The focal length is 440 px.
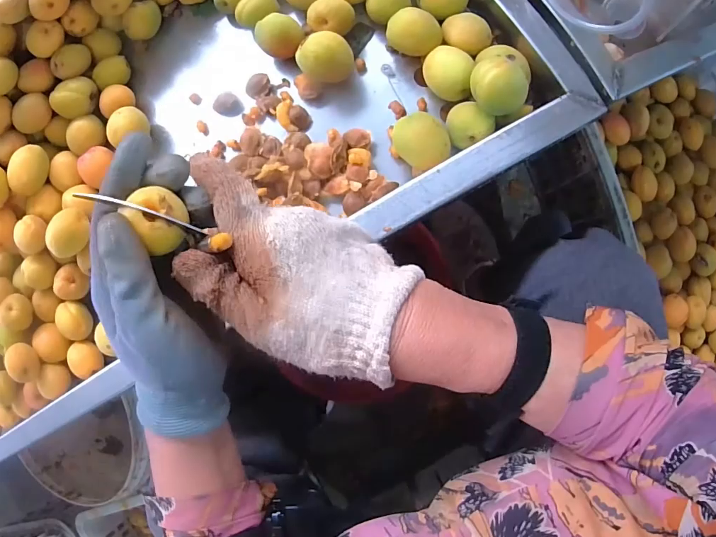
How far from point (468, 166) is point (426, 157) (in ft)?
0.117

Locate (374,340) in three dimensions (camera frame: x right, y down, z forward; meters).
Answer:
(0.008, 0.034, 0.205)

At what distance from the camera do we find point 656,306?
267mm

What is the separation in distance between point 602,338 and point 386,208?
0.168m

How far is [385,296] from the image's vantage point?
0.213m

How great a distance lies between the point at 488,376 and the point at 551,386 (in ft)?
0.127

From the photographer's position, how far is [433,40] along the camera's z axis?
1.058ft

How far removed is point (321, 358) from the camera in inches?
8.17

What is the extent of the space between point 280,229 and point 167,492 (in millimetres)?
179

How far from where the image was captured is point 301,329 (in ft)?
0.662

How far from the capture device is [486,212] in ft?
2.313

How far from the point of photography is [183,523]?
0.222 meters

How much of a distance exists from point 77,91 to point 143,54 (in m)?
0.083

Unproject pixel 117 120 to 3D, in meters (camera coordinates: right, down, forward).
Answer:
(-0.214, -0.140, 0.339)

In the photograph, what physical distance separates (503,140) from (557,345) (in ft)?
0.502

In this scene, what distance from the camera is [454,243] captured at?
69.5 cm

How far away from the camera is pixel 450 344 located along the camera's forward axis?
21.0cm

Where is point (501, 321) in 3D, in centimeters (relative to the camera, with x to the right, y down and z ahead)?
(7.8, 2.7, 22.5)
